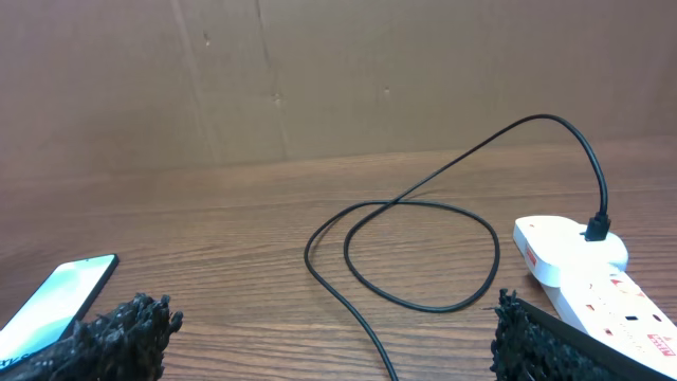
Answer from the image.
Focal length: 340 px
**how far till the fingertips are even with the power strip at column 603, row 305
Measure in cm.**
Around 13 centimeters.

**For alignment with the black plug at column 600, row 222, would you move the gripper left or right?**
Right.

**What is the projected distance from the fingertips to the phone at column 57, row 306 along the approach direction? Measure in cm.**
Around 21 centimeters.

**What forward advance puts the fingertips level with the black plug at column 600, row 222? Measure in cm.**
Around 17 centimeters.

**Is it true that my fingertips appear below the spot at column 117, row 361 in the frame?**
No.

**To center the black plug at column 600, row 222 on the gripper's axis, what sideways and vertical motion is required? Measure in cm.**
Right: 21 centimeters / down: 7 centimeters.

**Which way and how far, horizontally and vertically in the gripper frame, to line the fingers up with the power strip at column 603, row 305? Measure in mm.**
Right: 207 millimeters / down: 121 millimeters.

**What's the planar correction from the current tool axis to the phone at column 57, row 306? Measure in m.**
Left: 0.30 meters / down: 0.20 meters.

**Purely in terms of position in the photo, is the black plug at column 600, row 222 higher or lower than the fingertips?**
Higher.

